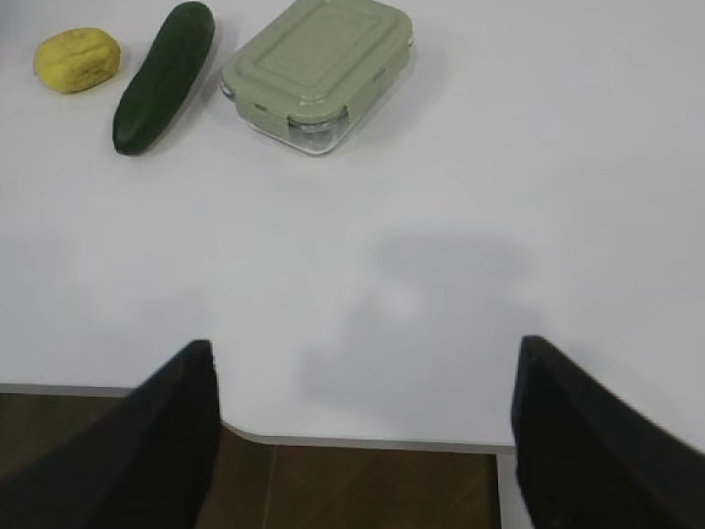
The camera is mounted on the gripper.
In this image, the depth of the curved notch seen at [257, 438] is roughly 13.7 inches.
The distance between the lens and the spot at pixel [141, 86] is 17.9 inches.
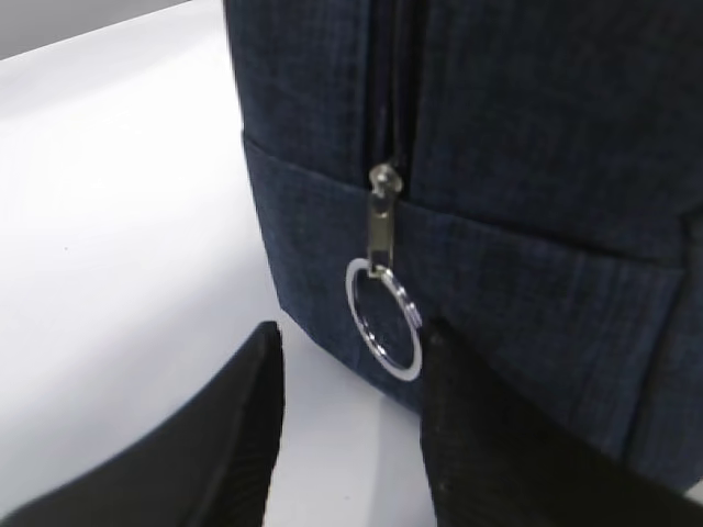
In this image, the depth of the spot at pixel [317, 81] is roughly 4.2 inches.
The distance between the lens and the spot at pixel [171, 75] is 17.4 inches.
